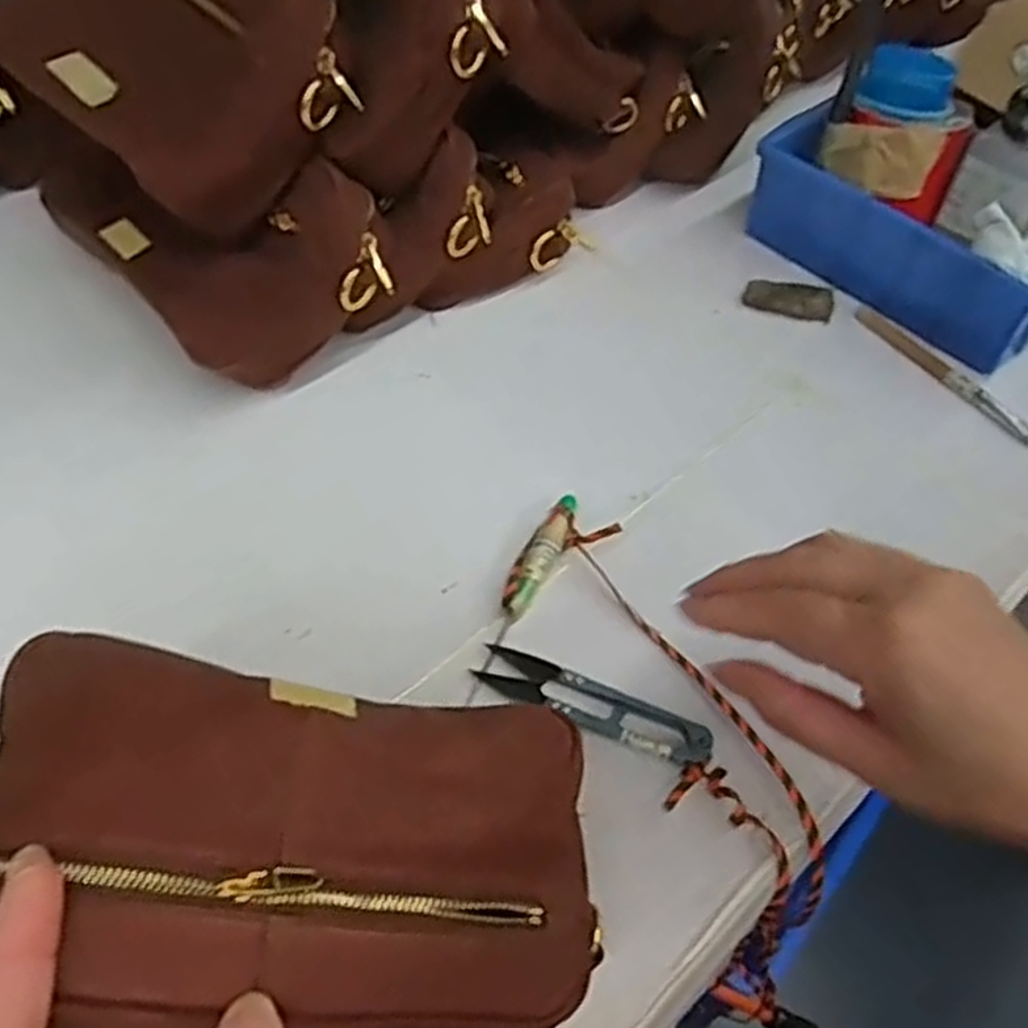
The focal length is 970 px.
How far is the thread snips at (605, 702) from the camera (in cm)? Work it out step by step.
Endpoints: (488, 663), (713, 754)
Physical span ≈ 10.0 cm
Span in pixels = √((713 − 488)² + (754 − 663)²) = 243 px
Depth = focal length × physical span / span in pixels = 970 × 10.0 / 243 = 39.9 cm
